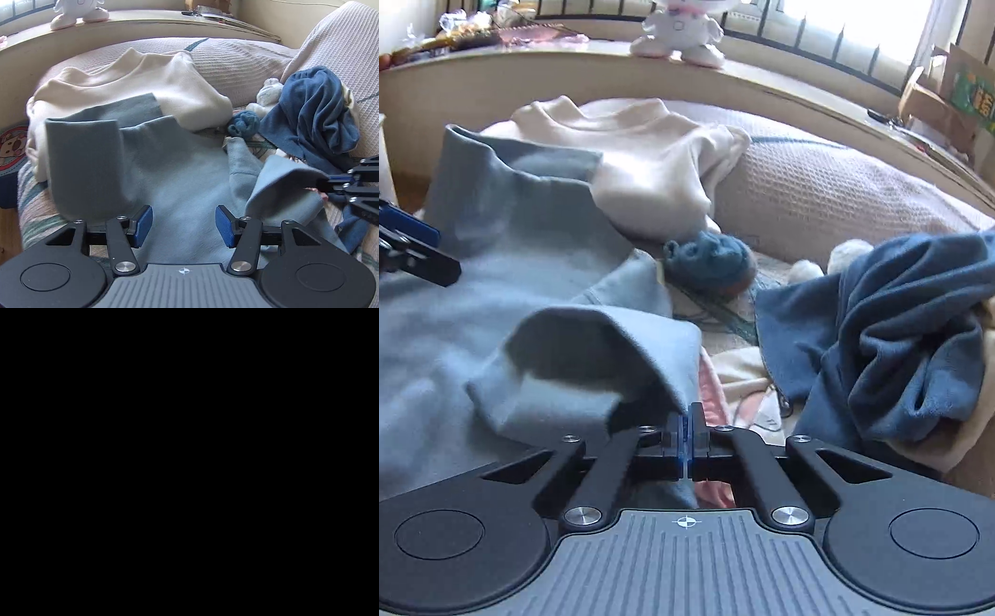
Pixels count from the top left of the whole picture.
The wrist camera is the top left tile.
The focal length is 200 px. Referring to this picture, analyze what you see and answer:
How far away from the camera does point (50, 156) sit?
0.16 meters

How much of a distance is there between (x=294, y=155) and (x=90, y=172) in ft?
1.03

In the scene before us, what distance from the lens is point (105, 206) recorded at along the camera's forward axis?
7.24 inches

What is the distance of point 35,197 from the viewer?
0.19 m

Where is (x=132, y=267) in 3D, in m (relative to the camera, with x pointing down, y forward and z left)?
(0.040, 0.059, 0.020)

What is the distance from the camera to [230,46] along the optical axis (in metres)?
0.48

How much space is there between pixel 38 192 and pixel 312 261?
0.911ft

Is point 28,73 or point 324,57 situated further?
point 28,73

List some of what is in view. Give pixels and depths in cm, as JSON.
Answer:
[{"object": "quilted beige bed cover", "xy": [242, 63], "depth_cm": 44.2}]

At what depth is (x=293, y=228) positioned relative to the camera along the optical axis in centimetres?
8.4

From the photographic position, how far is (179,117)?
272mm

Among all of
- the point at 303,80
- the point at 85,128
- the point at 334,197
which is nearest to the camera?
the point at 85,128

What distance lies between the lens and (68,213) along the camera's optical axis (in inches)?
6.91

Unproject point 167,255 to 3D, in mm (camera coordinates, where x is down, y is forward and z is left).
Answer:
(96, 169, 20)

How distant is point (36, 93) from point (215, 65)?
364mm

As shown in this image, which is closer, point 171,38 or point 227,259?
point 227,259

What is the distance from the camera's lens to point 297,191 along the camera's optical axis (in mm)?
209

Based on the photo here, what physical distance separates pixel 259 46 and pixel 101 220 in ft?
2.04
